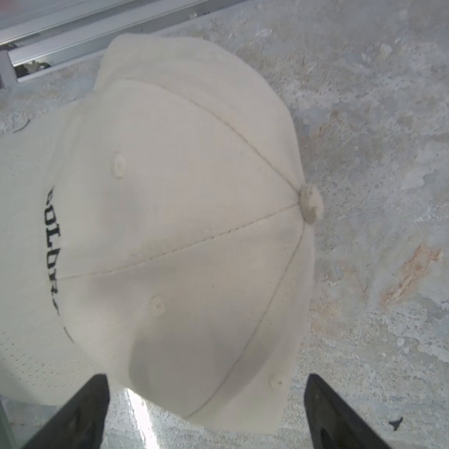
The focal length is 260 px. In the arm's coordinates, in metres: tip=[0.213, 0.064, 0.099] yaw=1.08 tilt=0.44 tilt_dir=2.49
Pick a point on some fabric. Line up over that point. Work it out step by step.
Fabric: at (118, 236)
Where the gripper would land: (198, 307)
Gap right in the image ≈ -0.035 m
Gap up in the image ≈ 0.051 m
Image right, in the arm's axes = (cos(yaw), sin(yaw)) = (cos(1.08), sin(1.08)) = (0.471, 0.882)
Image up, in the arm's axes = (-sin(yaw), cos(yaw)) = (-0.882, 0.471)
Move = gap right * image right + gap up * image up = -0.035 * (0.471, 0.882) + 0.051 * (-0.882, 0.471) = (-0.061, -0.007) m
Target = tip + move = (0.213, 0.064) + (-0.061, -0.007) = (0.152, 0.057) m
Distance to move = sqrt((-0.061)^2 + (-0.007)^2) = 0.061 m
Lined up before the move (within 0.02 m)? 0.061 >= 0.02, so no
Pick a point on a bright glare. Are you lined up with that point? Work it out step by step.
Bright glare: at (141, 417)
Where the gripper would land: (198, 307)
Gap right in the image ≈ -0.041 m
Gap up in the image ≈ -0.074 m
Image right, in the arm's axes = (cos(yaw), sin(yaw)) = (cos(1.08), sin(1.08)) = (0.471, 0.882)
Image up, in the arm's axes = (-sin(yaw), cos(yaw)) = (-0.882, 0.471)
Move = gap right * image right + gap up * image up = -0.041 * (0.471, 0.882) + (-0.074) * (-0.882, 0.471) = (0.046, -0.071) m
Target = tip + move = (0.213, 0.064) + (0.046, -0.071) = (0.259, -0.007) m
Distance to move = sqrt(0.046^2 + (-0.071)^2) = 0.085 m
Lined up (within 0.02 m)? 0.085 >= 0.02, so no
